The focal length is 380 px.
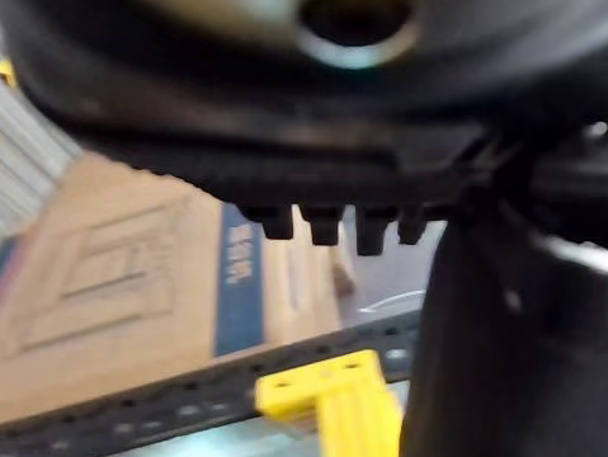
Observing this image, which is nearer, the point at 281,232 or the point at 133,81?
the point at 133,81

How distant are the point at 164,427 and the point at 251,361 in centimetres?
8.9

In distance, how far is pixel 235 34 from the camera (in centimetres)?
4.8

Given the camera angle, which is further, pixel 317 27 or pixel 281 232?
pixel 281 232

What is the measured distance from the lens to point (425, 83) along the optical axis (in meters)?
0.046

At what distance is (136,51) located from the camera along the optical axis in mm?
49

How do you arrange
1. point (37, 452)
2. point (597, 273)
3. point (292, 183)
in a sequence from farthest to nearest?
point (37, 452) → point (292, 183) → point (597, 273)

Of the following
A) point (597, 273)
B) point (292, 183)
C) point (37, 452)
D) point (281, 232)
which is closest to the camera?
point (597, 273)

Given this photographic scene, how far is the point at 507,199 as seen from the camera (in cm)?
5.1

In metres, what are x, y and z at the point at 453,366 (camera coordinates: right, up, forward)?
(0.023, -0.021, 0.054)

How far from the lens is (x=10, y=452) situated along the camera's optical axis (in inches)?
14.64

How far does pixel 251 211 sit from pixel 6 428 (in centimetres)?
48.0

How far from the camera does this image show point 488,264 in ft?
0.160

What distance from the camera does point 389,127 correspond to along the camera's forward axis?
0.049m

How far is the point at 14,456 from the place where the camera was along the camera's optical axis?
0.368 meters

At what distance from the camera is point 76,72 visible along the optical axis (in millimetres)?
51

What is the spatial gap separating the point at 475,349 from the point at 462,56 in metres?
0.037

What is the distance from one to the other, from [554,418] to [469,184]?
33 millimetres

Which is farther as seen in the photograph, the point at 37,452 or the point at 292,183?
the point at 37,452

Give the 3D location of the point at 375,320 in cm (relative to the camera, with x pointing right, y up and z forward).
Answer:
(6.1, -7.9, 31.5)

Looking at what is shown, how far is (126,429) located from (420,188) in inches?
14.94

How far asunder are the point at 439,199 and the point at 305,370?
0.915 feet

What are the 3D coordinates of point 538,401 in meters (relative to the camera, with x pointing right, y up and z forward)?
(0.029, -0.021, 0.042)
